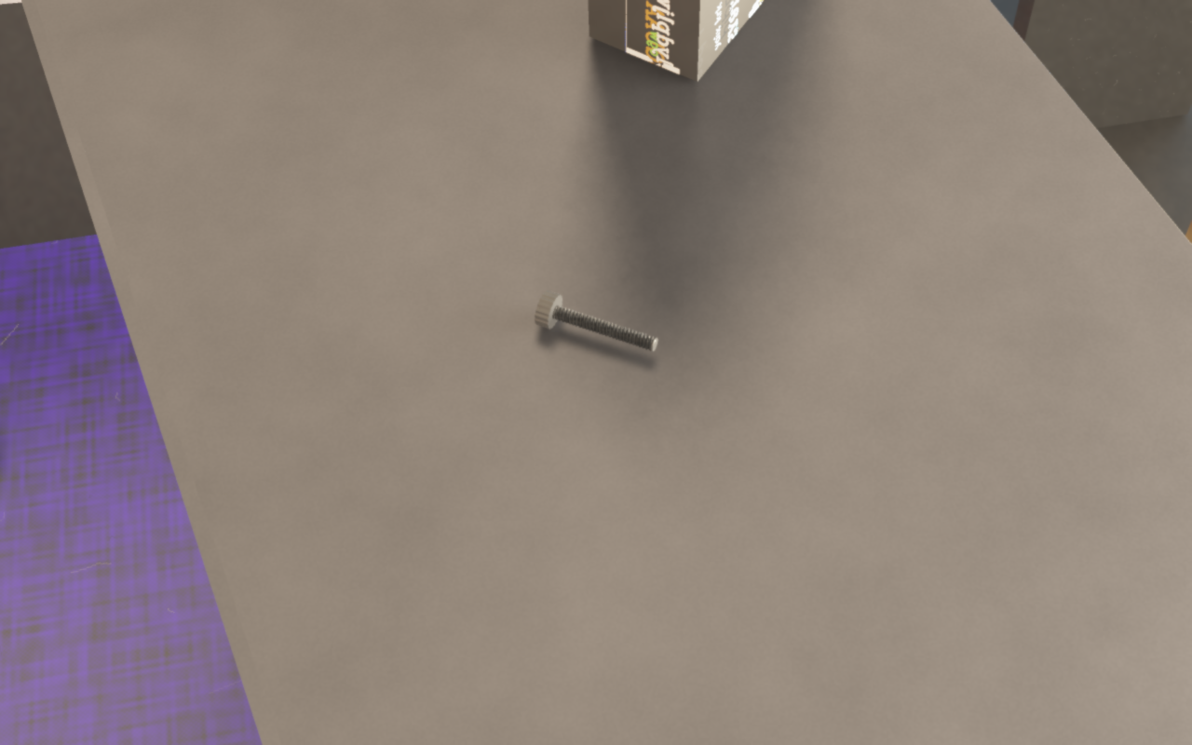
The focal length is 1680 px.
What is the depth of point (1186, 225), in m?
2.21
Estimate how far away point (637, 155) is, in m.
0.48
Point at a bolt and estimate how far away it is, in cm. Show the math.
Location: (556, 312)
Endpoints: (538, 306), (656, 345)
Apparent size = sqrt((656 - 538)**2 + (345 - 306)**2) = 124 px
True size ~ 3.3 cm
Depth = focal length * true size / apparent size = 1680 * 3.3 / 124 = 44.7 cm
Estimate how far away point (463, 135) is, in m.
0.49
